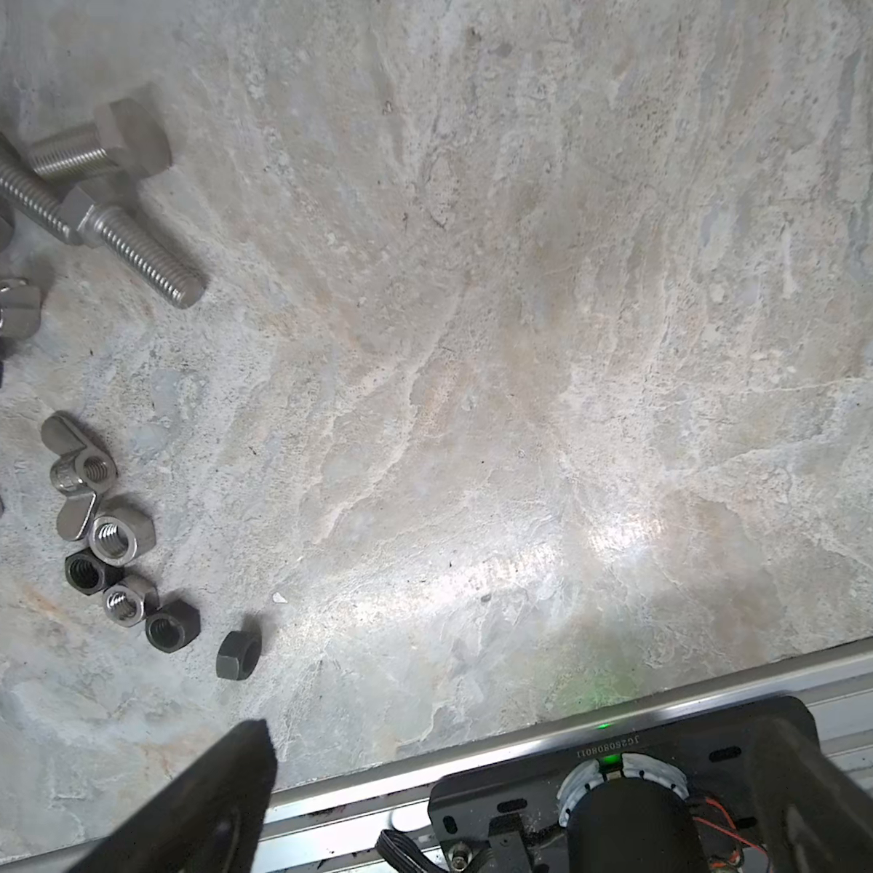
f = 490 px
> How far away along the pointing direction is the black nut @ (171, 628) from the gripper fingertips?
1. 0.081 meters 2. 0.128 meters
2
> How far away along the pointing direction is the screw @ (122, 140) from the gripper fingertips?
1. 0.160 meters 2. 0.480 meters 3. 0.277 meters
1
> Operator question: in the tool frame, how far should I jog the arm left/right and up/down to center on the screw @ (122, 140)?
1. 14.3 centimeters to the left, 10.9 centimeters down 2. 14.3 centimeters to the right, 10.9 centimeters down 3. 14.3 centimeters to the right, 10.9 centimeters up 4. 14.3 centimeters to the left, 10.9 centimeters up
4
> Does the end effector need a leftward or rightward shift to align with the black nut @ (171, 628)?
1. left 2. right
1
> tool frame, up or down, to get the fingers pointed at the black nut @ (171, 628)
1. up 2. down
2
